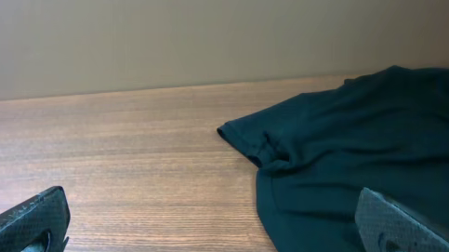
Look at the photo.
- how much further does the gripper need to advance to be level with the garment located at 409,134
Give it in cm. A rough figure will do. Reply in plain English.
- 27 cm from the fingertips.
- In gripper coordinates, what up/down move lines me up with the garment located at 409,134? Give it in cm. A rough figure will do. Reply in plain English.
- Shift 15 cm down.
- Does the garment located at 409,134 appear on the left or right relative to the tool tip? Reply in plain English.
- Going by the photo, right.
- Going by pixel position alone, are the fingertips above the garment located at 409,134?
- No.
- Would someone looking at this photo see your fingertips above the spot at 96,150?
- No.
